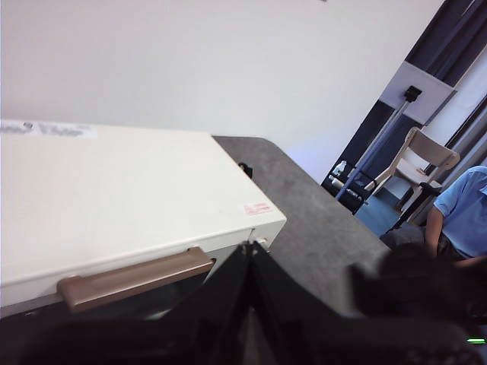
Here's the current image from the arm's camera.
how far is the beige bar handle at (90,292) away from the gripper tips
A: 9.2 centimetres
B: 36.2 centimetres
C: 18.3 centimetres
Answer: C
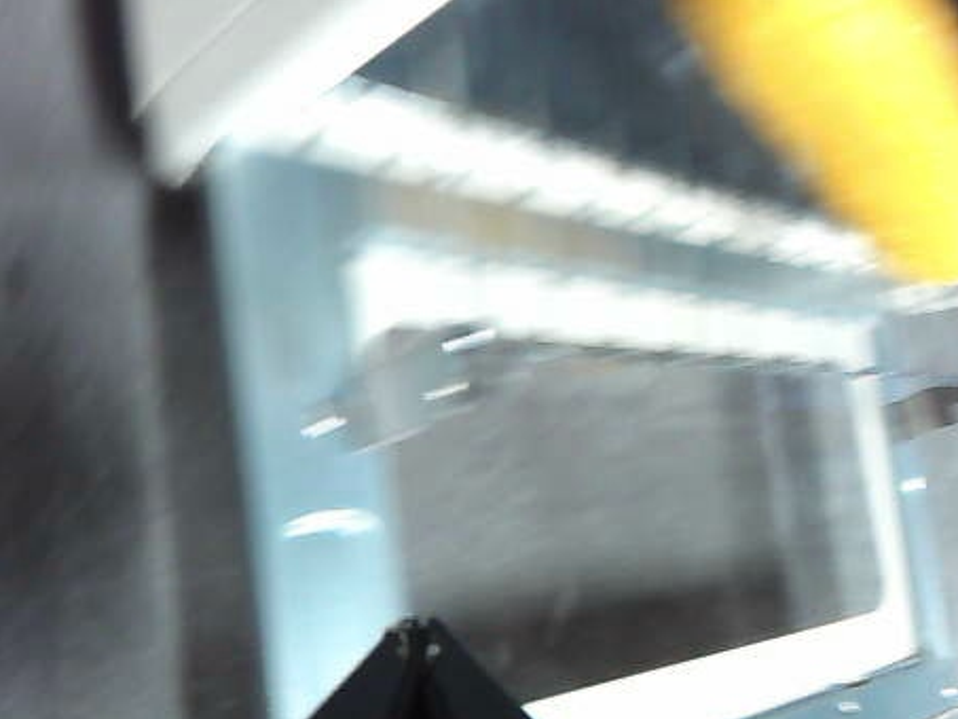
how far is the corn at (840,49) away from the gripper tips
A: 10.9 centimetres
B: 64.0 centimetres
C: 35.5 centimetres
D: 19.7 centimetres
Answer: D
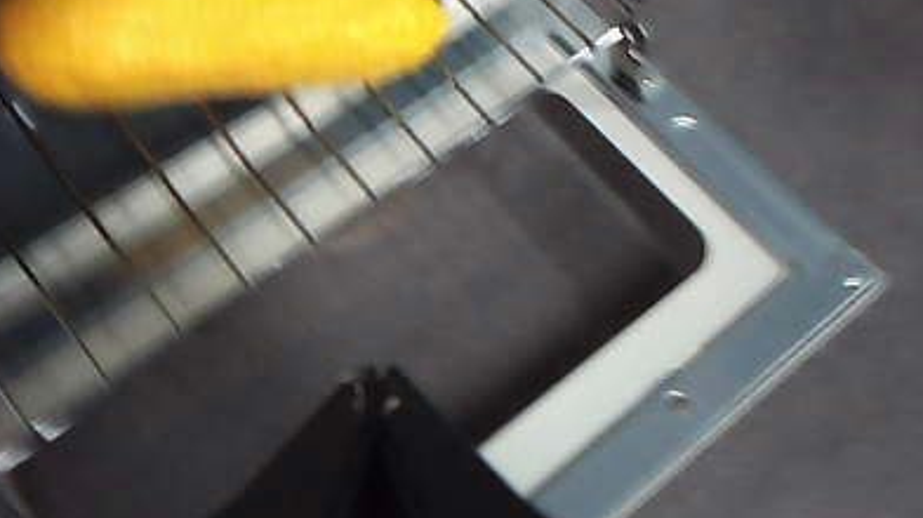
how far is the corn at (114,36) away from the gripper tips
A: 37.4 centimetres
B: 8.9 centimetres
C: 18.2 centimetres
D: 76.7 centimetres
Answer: C
